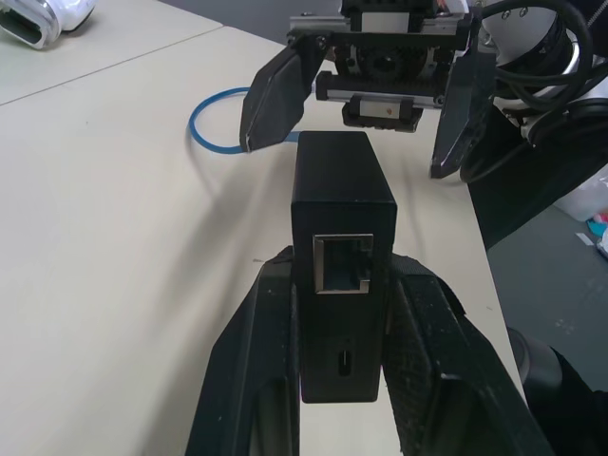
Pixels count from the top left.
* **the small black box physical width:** 0.8 inches.
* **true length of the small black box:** 2.9 inches.
